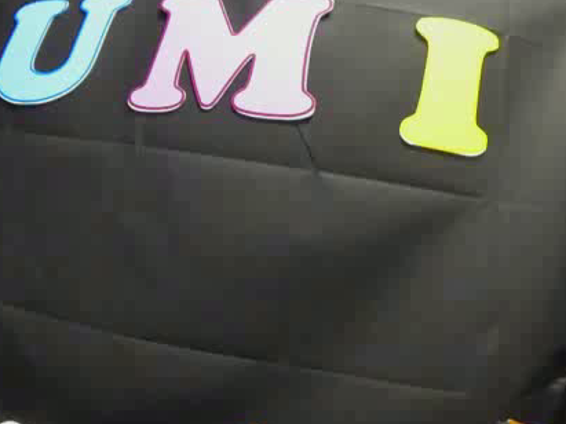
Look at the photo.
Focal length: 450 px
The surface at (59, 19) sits 98 cm from the camera.
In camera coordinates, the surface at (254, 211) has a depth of 84 cm.
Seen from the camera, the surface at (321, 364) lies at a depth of 78 cm.
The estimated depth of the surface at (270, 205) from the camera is 84 cm.
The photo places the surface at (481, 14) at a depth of 90 cm.
